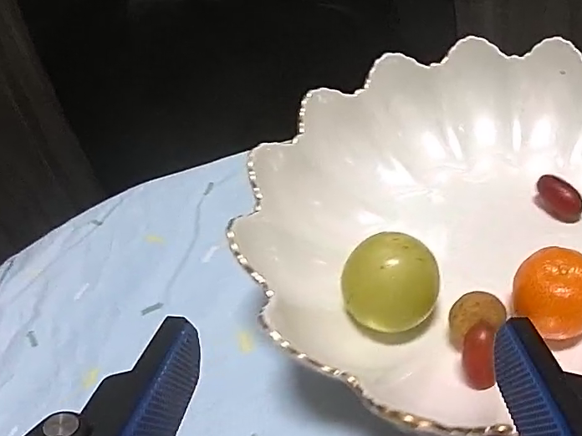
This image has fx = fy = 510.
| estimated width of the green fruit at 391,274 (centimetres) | 4.6 |
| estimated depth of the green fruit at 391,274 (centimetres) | 23.0 |
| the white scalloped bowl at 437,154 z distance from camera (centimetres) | 34.4 |
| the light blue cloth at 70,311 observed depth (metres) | 0.300 |
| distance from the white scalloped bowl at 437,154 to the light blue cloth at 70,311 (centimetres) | 27.1 |
